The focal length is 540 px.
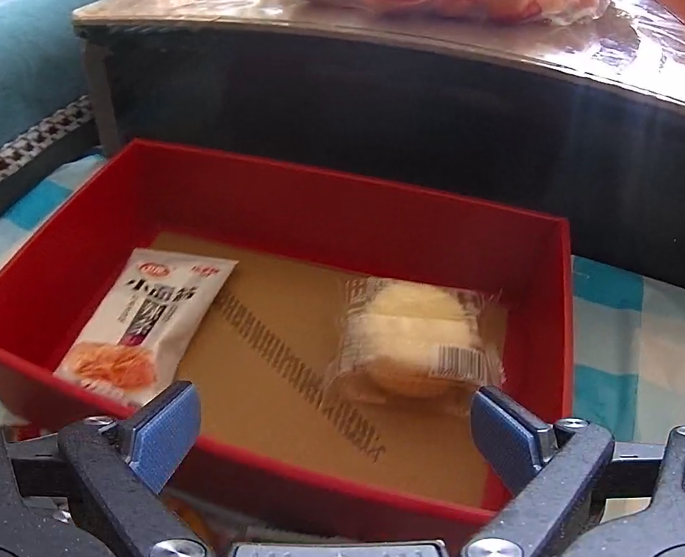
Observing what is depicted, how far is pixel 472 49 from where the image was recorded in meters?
0.276

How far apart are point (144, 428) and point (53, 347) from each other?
23.2 centimetres

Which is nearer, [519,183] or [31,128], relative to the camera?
[519,183]

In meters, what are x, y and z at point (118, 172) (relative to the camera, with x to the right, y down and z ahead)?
(-0.143, -0.068, 0.319)

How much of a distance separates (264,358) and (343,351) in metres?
0.058

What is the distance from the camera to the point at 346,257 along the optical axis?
13.37 inches

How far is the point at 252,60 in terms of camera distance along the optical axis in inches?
12.78

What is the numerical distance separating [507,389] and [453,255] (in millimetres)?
87

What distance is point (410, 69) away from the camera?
0.296 meters

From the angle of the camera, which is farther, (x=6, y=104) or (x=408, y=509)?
(x=6, y=104)

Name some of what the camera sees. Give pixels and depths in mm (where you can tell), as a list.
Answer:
- clear-wrapped round bun (412, 340)
- dark coffee table (484, 73): 282 mm
- white spicy-strip packet (146, 325): 279 mm
- red box (340, 203): 317 mm

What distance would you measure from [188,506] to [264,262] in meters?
0.170

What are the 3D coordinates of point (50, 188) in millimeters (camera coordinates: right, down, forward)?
(-244, -74, 399)

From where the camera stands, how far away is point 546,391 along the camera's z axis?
22.3cm

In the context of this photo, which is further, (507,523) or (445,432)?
(445,432)

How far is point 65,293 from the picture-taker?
28.7 centimetres

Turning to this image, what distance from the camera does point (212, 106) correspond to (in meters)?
0.364

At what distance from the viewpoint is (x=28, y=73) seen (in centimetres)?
36.2
